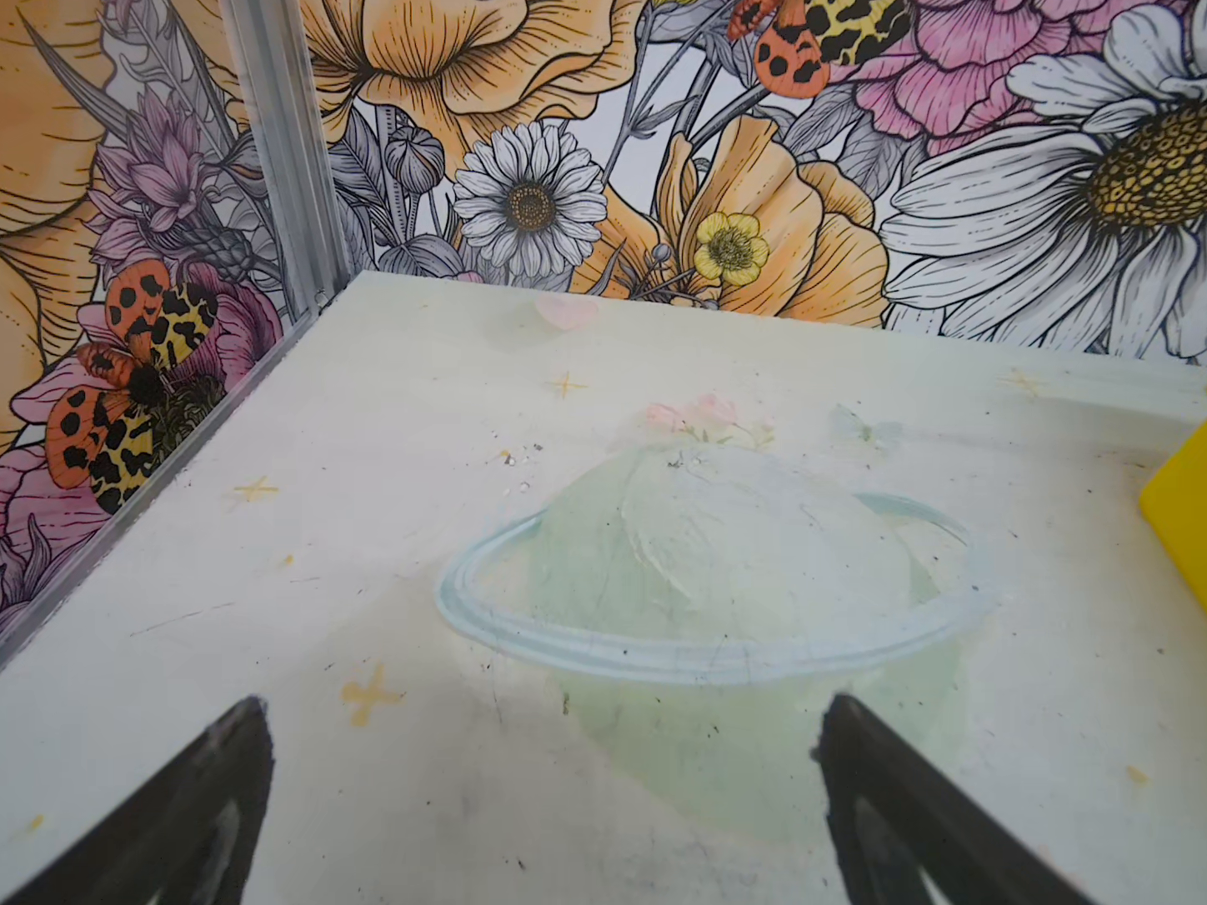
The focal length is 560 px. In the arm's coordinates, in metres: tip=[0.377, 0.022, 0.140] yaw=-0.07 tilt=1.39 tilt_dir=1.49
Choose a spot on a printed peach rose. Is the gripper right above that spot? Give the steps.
Printed peach rose: pixel (759, 242)
Spot straight below the gripper: below the image
Error right in the image ≈ 0.174 m
Error up in the image ≈ 0.389 m
Image right, in the arm's axes = (cos(yaw), sin(yaw)) = (cos(-0.07), sin(-0.07)) = (0.998, -0.070)
Image up, in the arm's axes = (-sin(yaw), cos(yaw)) = (0.070, 0.998)
Move = error right · image right + error up · image up = 0.174 · (0.998, -0.070) + 0.389 · (0.070, 0.998) = (0.201, 0.376) m
Target = tip + move = (0.377, 0.022) + (0.201, 0.376) = (0.578, 0.398) m
Length of the move = √(0.201² + 0.376²) = 0.426 m
Lined up (within 0.02 m)? 0.426 ≥ 0.02, so no
